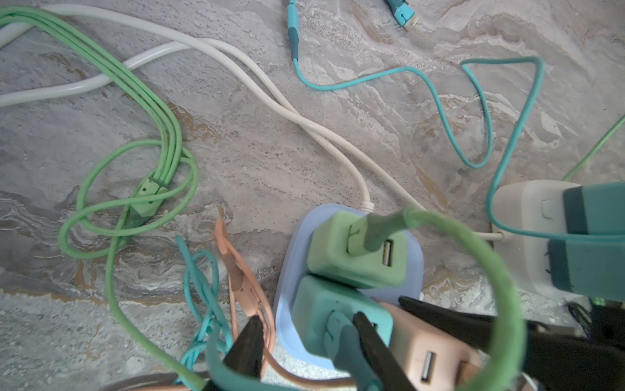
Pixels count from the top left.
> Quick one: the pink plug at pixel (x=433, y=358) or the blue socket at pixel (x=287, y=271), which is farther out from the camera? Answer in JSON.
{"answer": "blue socket"}
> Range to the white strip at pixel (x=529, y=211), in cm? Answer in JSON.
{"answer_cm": 19.2}
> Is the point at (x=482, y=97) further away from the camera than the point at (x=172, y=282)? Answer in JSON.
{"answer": true}
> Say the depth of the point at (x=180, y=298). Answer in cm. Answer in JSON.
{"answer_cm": 15.1}
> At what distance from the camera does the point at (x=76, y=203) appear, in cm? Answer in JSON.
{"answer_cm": 14.4}
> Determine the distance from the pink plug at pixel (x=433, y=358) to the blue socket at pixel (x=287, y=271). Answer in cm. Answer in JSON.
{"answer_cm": 8.2}
